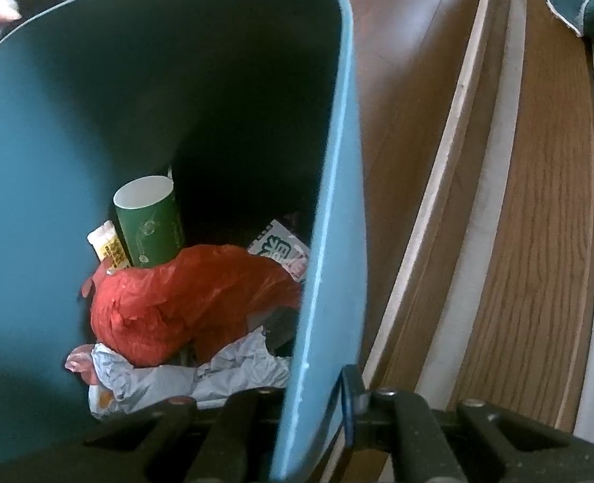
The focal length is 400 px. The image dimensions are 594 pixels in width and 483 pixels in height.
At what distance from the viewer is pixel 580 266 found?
0.20m

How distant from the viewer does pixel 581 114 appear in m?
0.25

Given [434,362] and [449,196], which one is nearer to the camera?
[434,362]

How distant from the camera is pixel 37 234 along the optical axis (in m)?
0.21

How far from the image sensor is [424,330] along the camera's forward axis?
0.40 meters

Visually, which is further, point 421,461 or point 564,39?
point 564,39

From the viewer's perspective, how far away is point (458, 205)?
0.44m

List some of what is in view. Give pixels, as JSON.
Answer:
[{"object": "teal trash bin", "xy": [329, 213]}, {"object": "green paper cup", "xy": [150, 224]}, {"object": "red plastic bag", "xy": [185, 305]}]

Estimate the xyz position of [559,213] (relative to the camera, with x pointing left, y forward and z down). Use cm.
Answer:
(-17.8, 23.5, -2.3)

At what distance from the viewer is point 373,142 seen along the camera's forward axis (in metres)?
0.49

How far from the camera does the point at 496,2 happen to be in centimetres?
62.5

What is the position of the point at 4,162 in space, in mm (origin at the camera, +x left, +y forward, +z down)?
(157, 172, -46)

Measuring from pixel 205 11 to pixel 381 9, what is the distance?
1.805 ft

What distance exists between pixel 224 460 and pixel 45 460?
34 millimetres

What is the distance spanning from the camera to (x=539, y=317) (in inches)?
8.37

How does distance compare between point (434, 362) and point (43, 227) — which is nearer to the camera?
point (43, 227)

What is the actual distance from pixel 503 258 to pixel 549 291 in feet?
0.21
